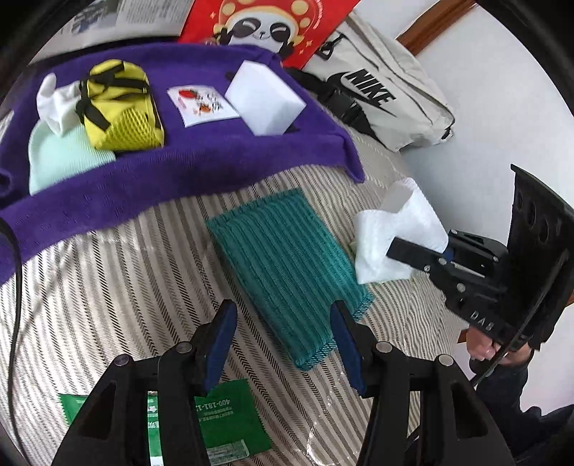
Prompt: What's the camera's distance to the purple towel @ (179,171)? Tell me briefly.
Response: Approximately 12.1 cm.

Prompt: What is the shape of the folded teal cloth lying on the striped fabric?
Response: Approximately rectangular

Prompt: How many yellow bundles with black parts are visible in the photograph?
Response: There is one yellow bundle with black parts.

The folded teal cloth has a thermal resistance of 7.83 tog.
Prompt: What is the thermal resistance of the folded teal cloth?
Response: 7.83 tog

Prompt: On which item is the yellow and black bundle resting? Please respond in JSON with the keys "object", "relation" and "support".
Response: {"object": "yellow and black bundle", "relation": "on", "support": "purple towel"}

